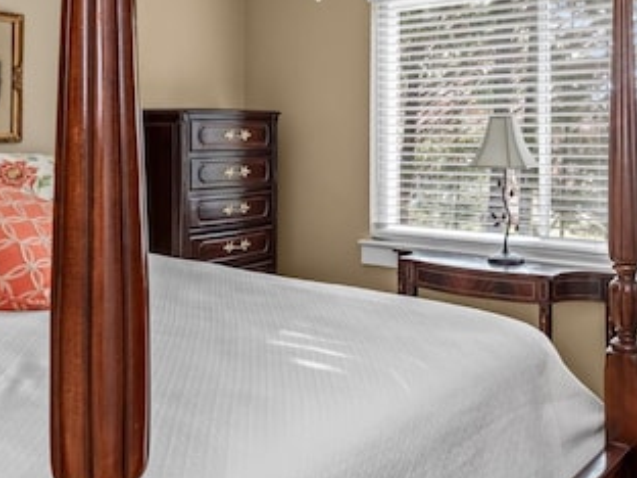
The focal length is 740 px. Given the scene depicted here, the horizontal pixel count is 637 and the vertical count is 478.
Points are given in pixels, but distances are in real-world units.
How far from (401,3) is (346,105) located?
1.94 feet

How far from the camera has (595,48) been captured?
2.92m

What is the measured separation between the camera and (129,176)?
70 cm

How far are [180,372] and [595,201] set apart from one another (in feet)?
6.87

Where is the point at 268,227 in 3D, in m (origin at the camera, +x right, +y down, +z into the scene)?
(-0.25, -0.07, 3.86)

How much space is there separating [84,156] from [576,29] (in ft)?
9.01

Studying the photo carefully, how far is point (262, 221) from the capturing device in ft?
12.5

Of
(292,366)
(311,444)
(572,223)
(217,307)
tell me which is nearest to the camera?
(311,444)

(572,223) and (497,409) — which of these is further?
(572,223)

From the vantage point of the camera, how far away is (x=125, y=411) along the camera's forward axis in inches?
28.3

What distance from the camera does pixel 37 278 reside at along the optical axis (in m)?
2.15

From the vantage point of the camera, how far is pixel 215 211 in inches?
140

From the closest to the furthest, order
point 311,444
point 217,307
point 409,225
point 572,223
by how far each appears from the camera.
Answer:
point 311,444 → point 217,307 → point 572,223 → point 409,225

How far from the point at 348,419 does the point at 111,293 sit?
710 millimetres

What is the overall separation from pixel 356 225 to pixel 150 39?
137cm

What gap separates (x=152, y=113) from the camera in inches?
134

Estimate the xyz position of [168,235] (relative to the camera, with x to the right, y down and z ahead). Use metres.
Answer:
(-0.66, -0.03, 3.42)

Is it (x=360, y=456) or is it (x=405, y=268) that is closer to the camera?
(x=360, y=456)

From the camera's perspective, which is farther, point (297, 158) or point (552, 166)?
point (297, 158)

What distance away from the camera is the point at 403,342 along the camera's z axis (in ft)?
5.64

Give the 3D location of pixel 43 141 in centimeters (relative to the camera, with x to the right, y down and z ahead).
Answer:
(-117, -43, 331)

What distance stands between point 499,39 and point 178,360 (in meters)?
2.27

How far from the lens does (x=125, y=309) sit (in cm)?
71
